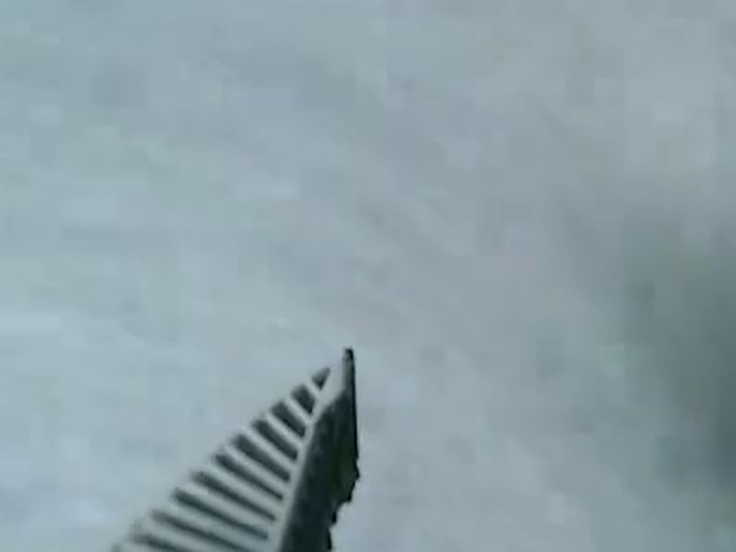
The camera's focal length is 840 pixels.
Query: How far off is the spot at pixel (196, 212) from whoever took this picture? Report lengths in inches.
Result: 10.2
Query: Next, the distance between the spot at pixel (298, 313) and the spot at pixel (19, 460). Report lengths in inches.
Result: 3.7
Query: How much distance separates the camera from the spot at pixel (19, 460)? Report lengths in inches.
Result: 10.4
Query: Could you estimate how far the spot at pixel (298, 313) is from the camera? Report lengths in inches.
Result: 9.9
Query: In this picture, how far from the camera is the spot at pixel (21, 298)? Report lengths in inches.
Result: 10.6
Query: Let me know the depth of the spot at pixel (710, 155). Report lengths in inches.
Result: 9.1
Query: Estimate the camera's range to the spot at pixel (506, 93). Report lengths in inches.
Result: 9.5
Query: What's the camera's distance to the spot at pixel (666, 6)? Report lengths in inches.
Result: 9.3
